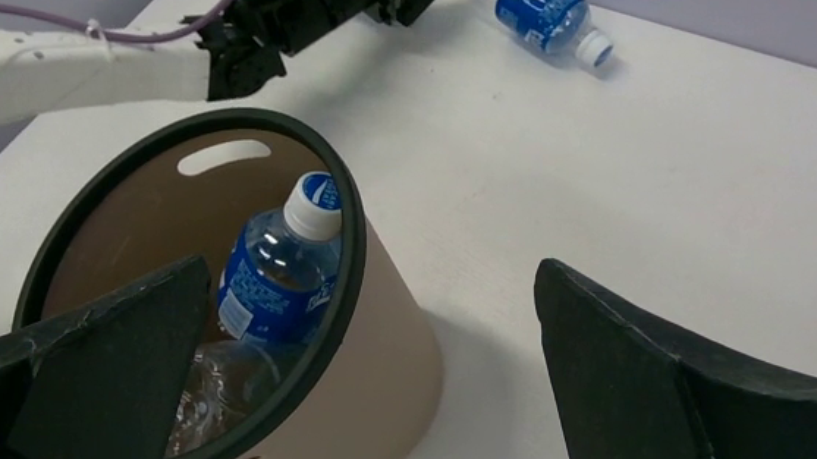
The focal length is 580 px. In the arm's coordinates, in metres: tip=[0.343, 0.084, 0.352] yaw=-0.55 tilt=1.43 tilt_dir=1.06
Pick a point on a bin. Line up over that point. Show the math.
Bin: at (354, 406)
Where the gripper would land: (511, 454)
Offset right in the picture ~ -0.063 m
Offset up in the picture ~ 0.004 m
Picture right, in the arm's axes = (cos(yaw), sin(yaw)) = (cos(-0.55), sin(-0.55)) = (0.853, -0.523)
Picture up, in the arm's axes = (-sin(yaw), cos(yaw)) = (0.523, 0.853)
Move = offset right * picture right + offset up * picture up = -0.063 * (0.853, -0.523) + 0.004 * (0.523, 0.853) = (-0.052, 0.036) m
New position = tip + move = (0.343, 0.084) + (-0.052, 0.036) = (0.291, 0.120) m
Distance to move = sqrt((-0.052)**2 + 0.036**2) = 0.063 m
Lined up before the move (within 0.02 m)? 0.063 >= 0.02, so no
